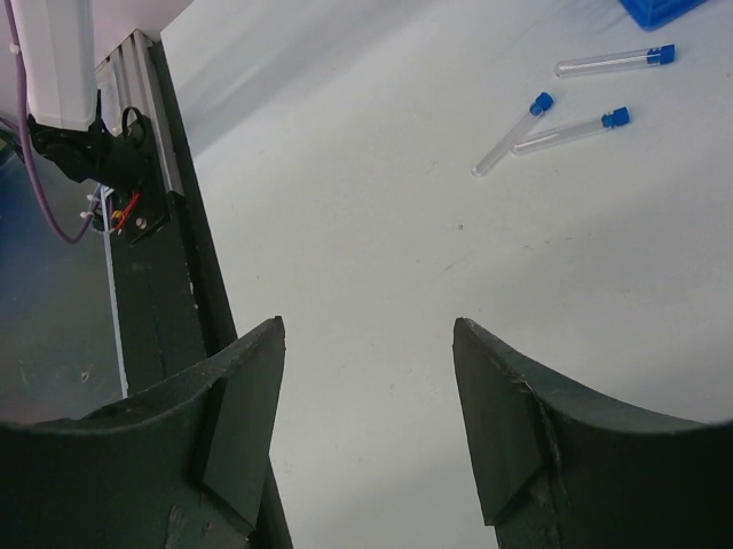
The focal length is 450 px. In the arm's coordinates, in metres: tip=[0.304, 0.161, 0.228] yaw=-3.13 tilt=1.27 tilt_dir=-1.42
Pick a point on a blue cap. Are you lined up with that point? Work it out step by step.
Blue cap: at (616, 119)
Spot straight below the gripper: (490, 389)
Gap right in the picture ≈ 0.118 m
Gap up in the picture ≈ 0.194 m
Picture right, in the arm's axes = (cos(yaw), sin(yaw)) = (cos(-3.13), sin(-3.13)) = (-1.000, -0.012)
Picture up, in the arm's axes = (-sin(yaw), cos(yaw)) = (0.012, -1.000)
Move = gap right * picture right + gap up * picture up = 0.118 * (-1.000, -0.012) + 0.194 * (0.012, -1.000) = (-0.116, -0.195) m
Target = tip + move = (0.304, 0.161) + (-0.116, -0.195) = (0.188, -0.034) m
Length of the move = sqrt((-0.116)^2 + (-0.195)^2) = 0.227 m
Lined up (within 0.02 m)? 0.227 >= 0.02, so no
